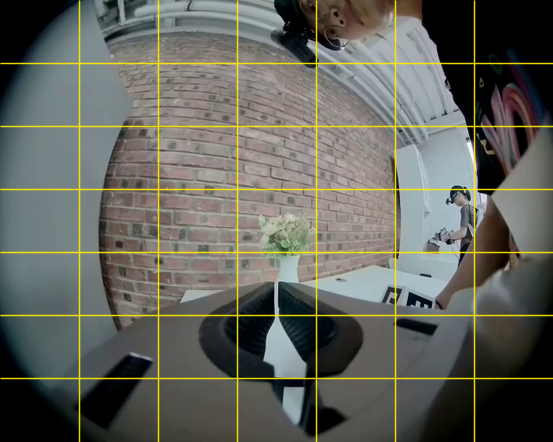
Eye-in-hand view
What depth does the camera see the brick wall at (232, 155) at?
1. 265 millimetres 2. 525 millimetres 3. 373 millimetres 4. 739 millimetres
2.

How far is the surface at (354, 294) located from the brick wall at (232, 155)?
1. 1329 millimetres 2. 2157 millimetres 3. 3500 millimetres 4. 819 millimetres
4.

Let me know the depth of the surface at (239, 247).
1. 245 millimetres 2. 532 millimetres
2.

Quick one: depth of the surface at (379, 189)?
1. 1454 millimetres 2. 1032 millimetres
2.

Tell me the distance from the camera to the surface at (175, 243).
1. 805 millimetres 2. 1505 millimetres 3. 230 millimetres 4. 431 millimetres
4.

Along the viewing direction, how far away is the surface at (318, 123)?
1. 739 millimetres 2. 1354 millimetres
1.

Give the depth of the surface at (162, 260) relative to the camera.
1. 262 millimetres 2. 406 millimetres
2.

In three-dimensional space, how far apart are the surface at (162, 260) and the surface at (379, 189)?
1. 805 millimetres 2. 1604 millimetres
2.

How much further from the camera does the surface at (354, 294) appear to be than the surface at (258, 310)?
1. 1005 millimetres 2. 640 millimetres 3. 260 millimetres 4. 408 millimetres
4.

